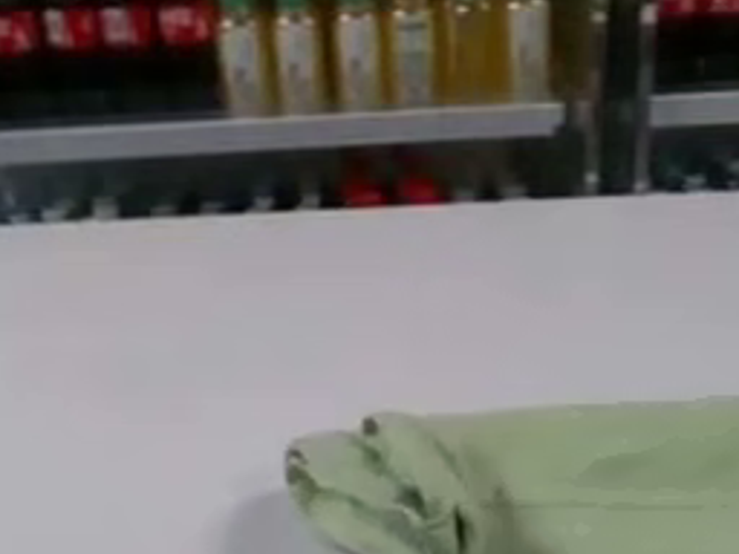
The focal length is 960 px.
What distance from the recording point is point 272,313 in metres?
0.426

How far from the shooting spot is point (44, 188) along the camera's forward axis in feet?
4.855

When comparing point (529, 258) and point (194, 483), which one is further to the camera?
point (529, 258)

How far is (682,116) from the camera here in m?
1.252

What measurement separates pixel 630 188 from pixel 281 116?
45.3 centimetres

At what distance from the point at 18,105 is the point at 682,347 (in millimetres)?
1082

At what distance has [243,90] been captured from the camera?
1244mm

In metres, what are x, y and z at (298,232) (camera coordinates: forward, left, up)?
(0.529, 0.039, 0.023)

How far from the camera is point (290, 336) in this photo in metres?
0.401

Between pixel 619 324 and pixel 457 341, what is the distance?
69 mm

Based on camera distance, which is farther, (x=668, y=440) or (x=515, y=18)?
(x=515, y=18)

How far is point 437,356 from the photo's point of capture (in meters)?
0.376

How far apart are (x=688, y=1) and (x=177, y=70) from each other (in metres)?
0.654

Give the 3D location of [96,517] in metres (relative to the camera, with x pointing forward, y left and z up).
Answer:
(0.280, 0.082, -0.072)

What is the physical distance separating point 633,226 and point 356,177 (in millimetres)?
892

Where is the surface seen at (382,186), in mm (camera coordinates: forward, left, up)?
(1372, -19, 126)

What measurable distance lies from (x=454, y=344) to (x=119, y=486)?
14.8cm

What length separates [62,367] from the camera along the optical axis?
1.248 ft

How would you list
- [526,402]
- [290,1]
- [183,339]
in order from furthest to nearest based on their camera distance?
[290,1]
[183,339]
[526,402]

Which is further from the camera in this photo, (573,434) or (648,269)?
(648,269)

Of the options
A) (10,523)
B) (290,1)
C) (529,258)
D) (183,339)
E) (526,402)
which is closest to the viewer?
(10,523)

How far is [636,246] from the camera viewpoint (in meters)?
0.485

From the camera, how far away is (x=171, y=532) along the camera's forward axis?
0.892 feet
